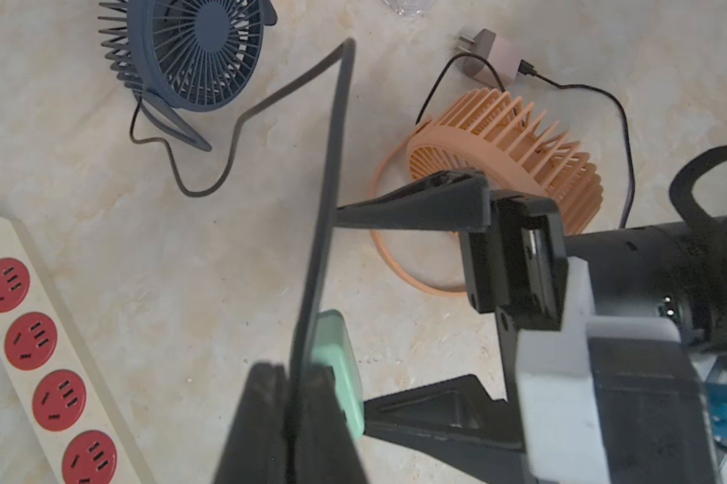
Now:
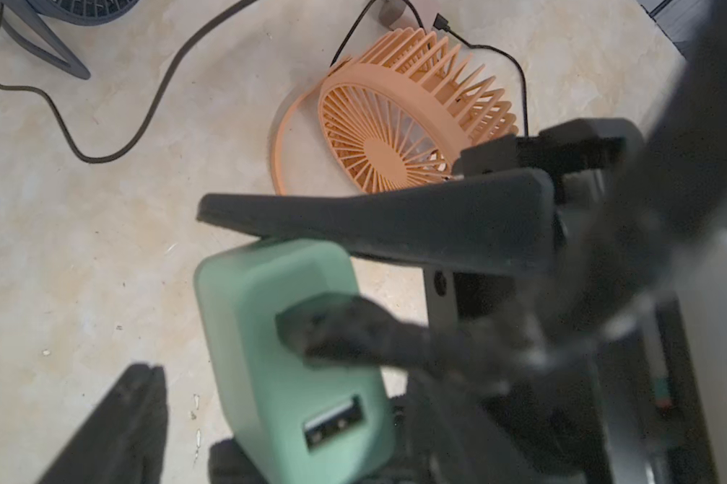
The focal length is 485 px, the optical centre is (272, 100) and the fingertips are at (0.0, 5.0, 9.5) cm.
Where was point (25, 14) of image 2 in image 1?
[162, 108]
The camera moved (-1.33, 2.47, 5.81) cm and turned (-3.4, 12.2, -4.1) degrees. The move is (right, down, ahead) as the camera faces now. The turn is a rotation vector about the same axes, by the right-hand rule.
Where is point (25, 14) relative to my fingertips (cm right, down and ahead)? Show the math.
In image 1: (162, 108)
Lens distortion: small, but non-square pixels can throw off triangulation
Depth by eye ~ 28.8 cm
Right of the camera ~ -14.7 cm
Down from the camera ~ -4.8 cm
From the fingertips = (right, down, depth) - fingertips = (-14.7, -4.8, 28.8) - (0.0, 5.0, 9.5) = (-14.7, -9.8, 19.3) cm
Between the fingers? no
